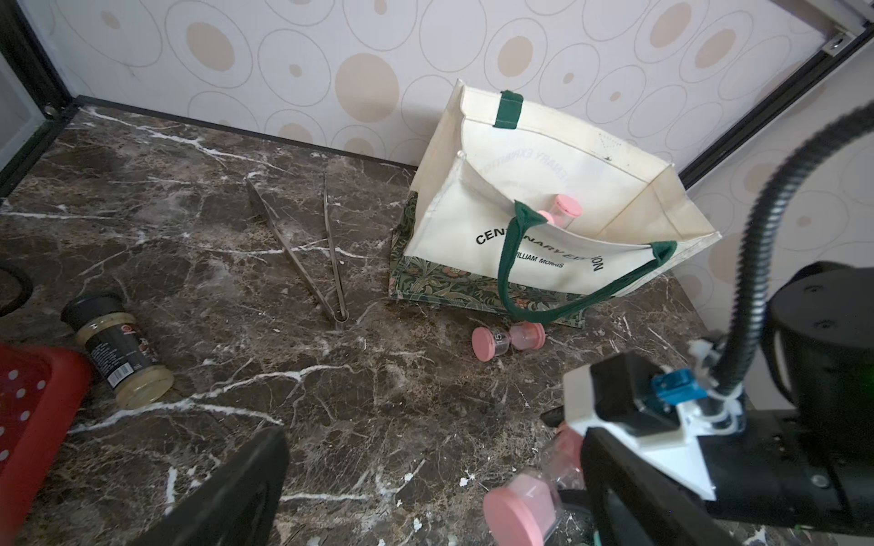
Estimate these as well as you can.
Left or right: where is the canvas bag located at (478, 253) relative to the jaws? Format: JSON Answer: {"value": "right"}
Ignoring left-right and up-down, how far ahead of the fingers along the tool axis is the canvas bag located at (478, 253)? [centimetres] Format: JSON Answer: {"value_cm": 28.0}
